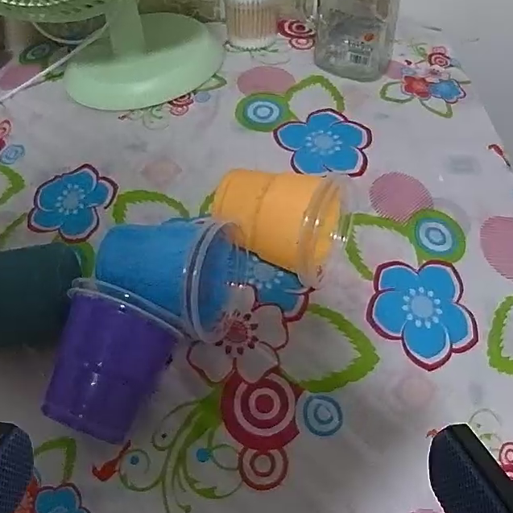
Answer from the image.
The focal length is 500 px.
Question: The orange cup near (294, 220) is the target. Which way does the blue cup near (186, 266) have to move in the image to reach it, right or left?
Answer: Right.

Question: Which direction, right or left, would a robot push the purple cup near (119, 343) to get it to the orange cup near (294, 220)?
Answer: Right.

Question: Does the width of the purple cup near (119, 343) fall short of 4 in? Yes or no?
Answer: Yes.

Question: In the image, is the purple cup near (119, 343) down or up with respect to the orange cup near (294, 220)?
Answer: Down.

